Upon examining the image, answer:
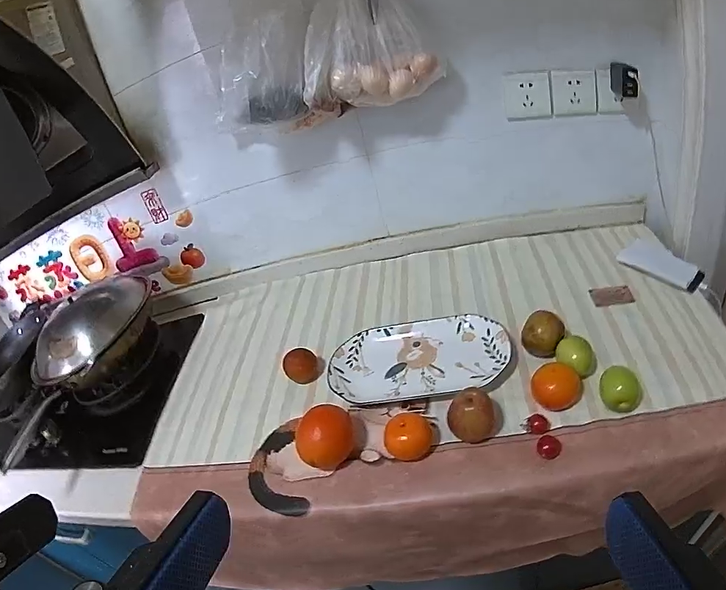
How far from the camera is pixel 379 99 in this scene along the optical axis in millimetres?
693

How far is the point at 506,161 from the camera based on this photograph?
81.2cm

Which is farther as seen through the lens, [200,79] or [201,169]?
[201,169]

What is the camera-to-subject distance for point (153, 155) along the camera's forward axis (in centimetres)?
83.5

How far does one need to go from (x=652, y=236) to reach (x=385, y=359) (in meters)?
0.60

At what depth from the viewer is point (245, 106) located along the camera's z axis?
65.2 centimetres

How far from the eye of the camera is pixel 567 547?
52.8 centimetres

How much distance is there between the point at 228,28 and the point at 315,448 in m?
0.63

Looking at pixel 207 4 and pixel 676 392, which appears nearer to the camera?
pixel 676 392

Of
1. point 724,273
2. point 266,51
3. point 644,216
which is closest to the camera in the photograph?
point 266,51

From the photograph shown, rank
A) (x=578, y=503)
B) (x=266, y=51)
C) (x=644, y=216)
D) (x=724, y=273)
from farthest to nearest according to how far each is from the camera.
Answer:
1. (x=644, y=216)
2. (x=724, y=273)
3. (x=266, y=51)
4. (x=578, y=503)

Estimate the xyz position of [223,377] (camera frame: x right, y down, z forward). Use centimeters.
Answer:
(-25.5, 14.2, 78.8)

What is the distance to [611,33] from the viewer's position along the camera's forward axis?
0.62 meters

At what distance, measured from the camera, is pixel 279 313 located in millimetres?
898

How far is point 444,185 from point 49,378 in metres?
0.84

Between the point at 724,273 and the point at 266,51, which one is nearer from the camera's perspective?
the point at 266,51

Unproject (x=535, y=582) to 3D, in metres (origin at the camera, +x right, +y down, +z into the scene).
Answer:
(0.351, 0.591, 0.756)

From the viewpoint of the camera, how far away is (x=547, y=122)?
75.4 centimetres

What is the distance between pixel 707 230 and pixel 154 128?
1.09 m

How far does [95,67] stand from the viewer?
688 mm

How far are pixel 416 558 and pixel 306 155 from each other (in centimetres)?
71.6

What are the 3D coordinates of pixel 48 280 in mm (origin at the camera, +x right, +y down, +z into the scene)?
(-867, -76, 1034)

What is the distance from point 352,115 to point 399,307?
0.36 meters
